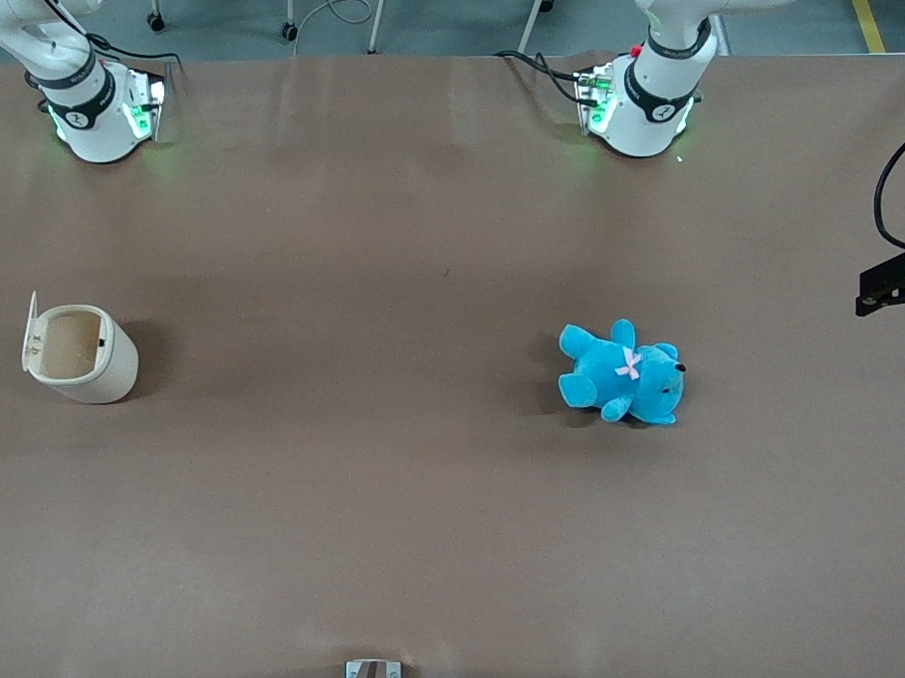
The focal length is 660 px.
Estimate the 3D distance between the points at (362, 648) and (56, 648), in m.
0.460
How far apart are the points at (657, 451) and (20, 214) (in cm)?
122.9
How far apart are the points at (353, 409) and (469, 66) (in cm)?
77.0
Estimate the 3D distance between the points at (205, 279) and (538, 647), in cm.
82.6
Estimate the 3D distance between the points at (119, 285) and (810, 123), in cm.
137.6
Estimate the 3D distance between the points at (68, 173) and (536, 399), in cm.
99.1
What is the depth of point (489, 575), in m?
1.010
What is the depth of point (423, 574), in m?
1.010
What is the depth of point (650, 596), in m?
0.993
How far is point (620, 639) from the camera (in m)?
0.972
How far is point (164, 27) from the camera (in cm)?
245.1
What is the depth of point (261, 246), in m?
1.226
